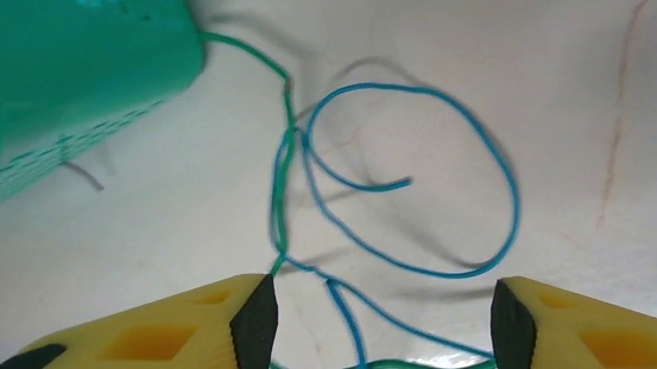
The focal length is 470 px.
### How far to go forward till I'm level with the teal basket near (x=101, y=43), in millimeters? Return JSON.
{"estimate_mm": 61}

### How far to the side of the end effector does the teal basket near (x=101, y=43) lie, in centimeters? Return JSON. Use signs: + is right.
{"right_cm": -8}

